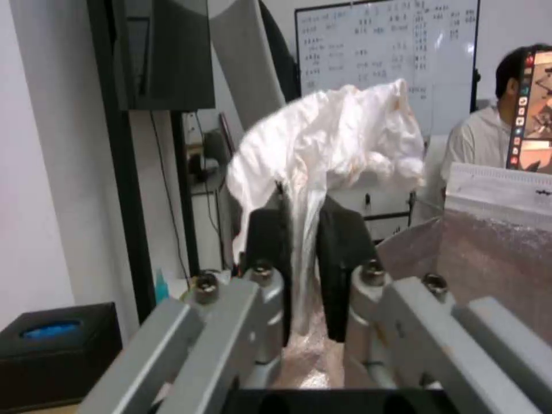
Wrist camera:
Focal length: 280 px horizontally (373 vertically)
* **Euclidean the surface at (16,317)–the surface at (46,203) (cm):** 22
* **camera range to the surface at (95,124) (cm):** 69
* **closer to camera (the surface at (168,342) vs the surface at (14,197)):** surface at (168,342)
